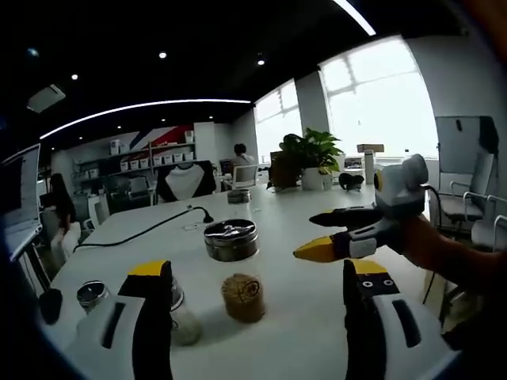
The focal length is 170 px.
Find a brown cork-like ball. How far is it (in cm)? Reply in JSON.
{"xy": [243, 297], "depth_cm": 14.6}
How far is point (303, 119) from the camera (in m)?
2.84
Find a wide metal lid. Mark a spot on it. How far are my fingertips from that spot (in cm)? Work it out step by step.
Where the fingertips would meet: pixel (256, 252), depth ≈ 12.4 cm
Wide metal lid: pixel (230, 239), depth ≈ 13.7 cm
Ahead = object depth − fingertip depth = 13.7 − 12.4 = 1.3 cm
Right of the fingertips ≈ -2.2 cm
Down from the fingertips ≈ -0.7 cm
Distance = √(ahead² + right² + down²) = √(1.3² + (-2.2)² + (-0.7)²) = 2.6 cm
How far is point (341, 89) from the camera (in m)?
2.08
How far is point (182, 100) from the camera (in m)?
3.01
